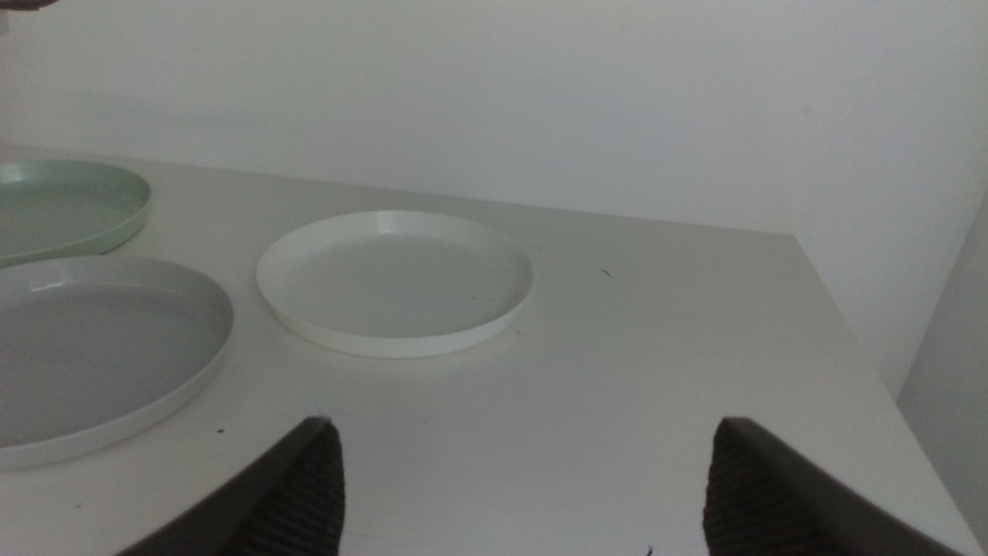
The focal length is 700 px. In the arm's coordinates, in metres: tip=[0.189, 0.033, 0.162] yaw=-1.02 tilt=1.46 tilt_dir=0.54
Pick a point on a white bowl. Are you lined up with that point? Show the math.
White bowl: pixel (395, 281)
Spot straight below the gripper: below the picture
Gap right in the picture ~ -0.066 m
Gap up in the picture ~ 0.349 m
Picture right, in the arm's axes = (cos(yaw), sin(yaw)) = (cos(-1.02), sin(-1.02)) = (0.523, -0.852)
Picture up, in the arm's axes = (-sin(yaw), cos(yaw)) = (0.852, 0.523)
Move = gap right * picture right + gap up * picture up = -0.066 * (0.523, -0.852) + 0.349 * (0.852, 0.523) = (0.263, 0.239) m
Goal = tip + move = (0.189, 0.033) + (0.263, 0.239) = (0.452, 0.272) m
Distance to move = sqrt(0.263**2 + 0.239**2) = 0.355 m
Lined up (within 0.02 m)? 0.355 >= 0.02, so no
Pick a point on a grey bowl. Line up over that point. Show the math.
Grey bowl: pixel (93, 355)
Spot straight below the gripper: below the picture
Gap right in the picture ~ -0.222 m
Gap up in the picture ~ 0.242 m
Picture right, in the arm's axes = (cos(yaw), sin(yaw)) = (cos(-1.02), sin(-1.02)) = (0.523, -0.852)
Picture up, in the arm's axes = (-sin(yaw), cos(yaw)) = (0.852, 0.523)
Move = gap right * picture right + gap up * picture up = -0.222 * (0.523, -0.852) + 0.242 * (0.852, 0.523) = (0.090, 0.316) m
Goal = tip + move = (0.189, 0.033) + (0.090, 0.316) = (0.279, 0.349) m
Distance to move = sqrt(0.090**2 + 0.316**2) = 0.329 m
Lined up before moving (within 0.02 m)? 0.329 >= 0.02, so no
